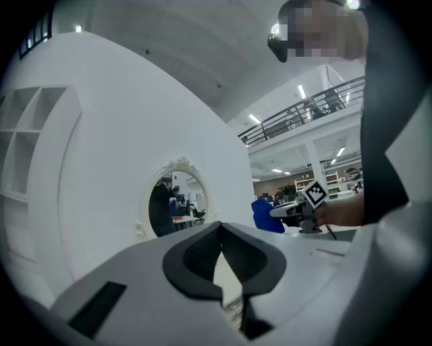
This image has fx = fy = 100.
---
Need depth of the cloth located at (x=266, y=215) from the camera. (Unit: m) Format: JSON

{"value_m": 0.33}

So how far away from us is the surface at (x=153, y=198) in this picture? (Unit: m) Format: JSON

{"value_m": 0.59}

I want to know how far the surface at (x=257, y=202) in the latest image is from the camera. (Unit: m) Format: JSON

{"value_m": 0.36}

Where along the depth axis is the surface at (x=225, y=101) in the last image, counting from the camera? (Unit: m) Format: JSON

{"value_m": 4.08}

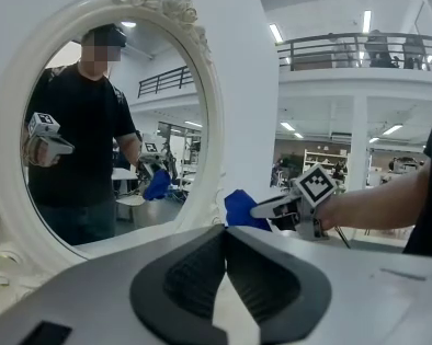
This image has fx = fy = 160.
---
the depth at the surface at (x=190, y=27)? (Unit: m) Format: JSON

{"value_m": 0.31}

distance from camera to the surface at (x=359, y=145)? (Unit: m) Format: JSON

{"value_m": 2.07}

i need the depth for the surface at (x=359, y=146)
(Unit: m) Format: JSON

{"value_m": 2.07}

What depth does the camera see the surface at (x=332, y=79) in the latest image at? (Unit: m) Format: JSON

{"value_m": 2.15}

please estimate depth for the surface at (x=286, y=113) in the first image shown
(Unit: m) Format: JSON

{"value_m": 2.72}

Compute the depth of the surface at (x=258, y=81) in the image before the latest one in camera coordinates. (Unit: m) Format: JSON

{"value_m": 3.02}

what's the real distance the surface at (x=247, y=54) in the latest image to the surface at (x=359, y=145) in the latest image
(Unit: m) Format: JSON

{"value_m": 2.56}

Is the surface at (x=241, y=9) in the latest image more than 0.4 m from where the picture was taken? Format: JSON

{"value": true}

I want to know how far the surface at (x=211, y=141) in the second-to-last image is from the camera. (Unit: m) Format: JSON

{"value_m": 1.04}

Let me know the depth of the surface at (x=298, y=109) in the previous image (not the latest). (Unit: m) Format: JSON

{"value_m": 2.42}

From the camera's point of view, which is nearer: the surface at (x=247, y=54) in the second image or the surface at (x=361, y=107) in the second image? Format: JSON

{"value": "surface at (x=247, y=54) in the second image"}

